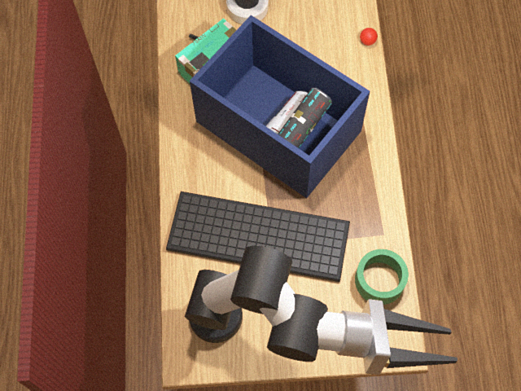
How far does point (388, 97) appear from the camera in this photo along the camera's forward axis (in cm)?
183.5

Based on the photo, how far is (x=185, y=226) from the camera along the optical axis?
5.587 ft

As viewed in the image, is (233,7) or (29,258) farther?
(233,7)

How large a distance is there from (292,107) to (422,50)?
1.290 m

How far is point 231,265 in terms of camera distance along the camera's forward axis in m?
1.683

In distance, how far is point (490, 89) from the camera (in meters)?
2.827

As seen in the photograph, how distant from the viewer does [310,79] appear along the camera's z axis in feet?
5.721

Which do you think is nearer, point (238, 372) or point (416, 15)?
point (238, 372)

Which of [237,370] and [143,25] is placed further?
[143,25]

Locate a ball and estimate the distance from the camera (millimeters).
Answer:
(368, 36), 1856 millimeters

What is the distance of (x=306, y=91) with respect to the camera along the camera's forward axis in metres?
1.799

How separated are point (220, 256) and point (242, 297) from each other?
38.1 cm

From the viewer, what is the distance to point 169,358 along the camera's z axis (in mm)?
1609

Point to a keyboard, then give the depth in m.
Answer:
(258, 226), 1.698 m

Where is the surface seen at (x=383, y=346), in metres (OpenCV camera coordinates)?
(0.194, 0.239, 1.317)

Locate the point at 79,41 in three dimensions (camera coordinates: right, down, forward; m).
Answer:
(-0.444, -0.378, 2.039)

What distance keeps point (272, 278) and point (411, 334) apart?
444 mm

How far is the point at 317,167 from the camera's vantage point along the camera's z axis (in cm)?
165.6

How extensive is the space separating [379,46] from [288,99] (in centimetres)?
25.2
